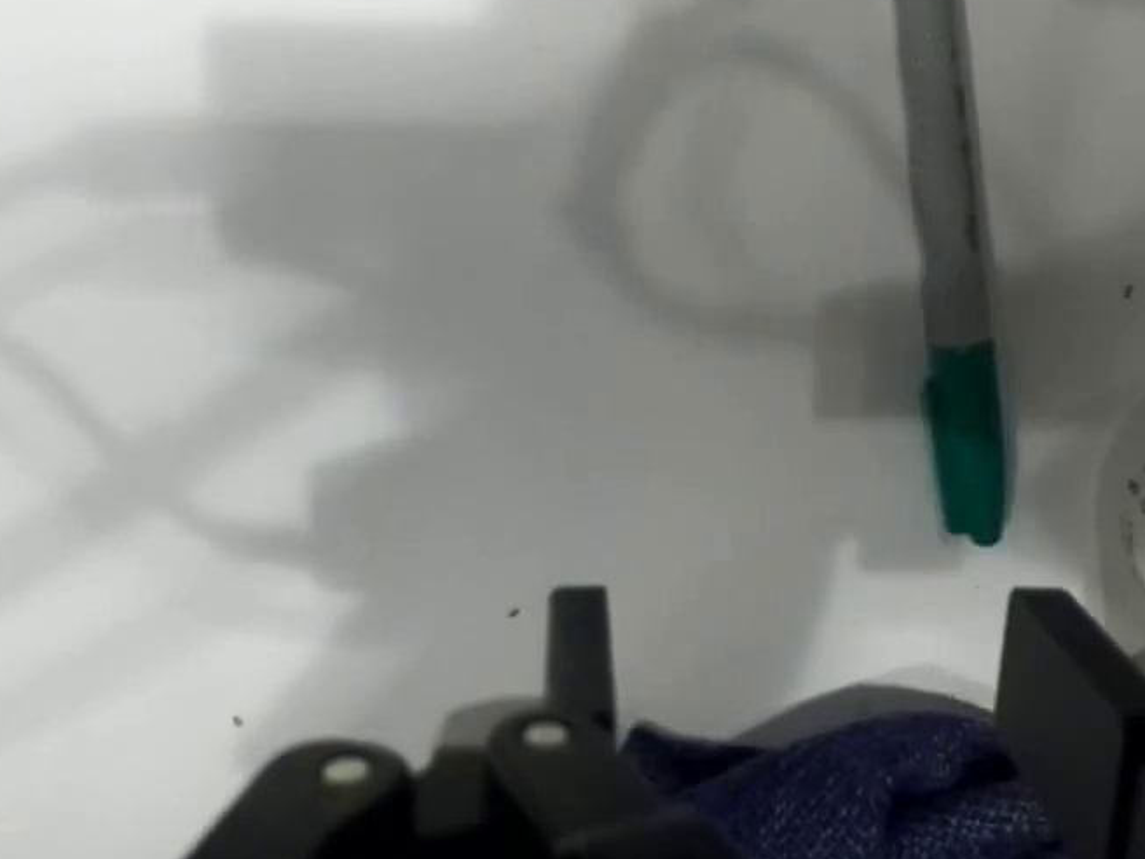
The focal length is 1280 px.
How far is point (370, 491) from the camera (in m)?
0.286
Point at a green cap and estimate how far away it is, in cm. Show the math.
Position in the image: (959, 398)
Opposite edges: (955, 347), (976, 544)
Size in pixels = sqrt((976 - 955)**2 + (544 - 347)**2) = 198 px
Real size ~ 4.9 cm
Distance = focal length * real size / size in pixels = 1280 * 4.9 / 198 = 31.7 cm
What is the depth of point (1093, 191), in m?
0.278
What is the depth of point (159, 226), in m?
0.256
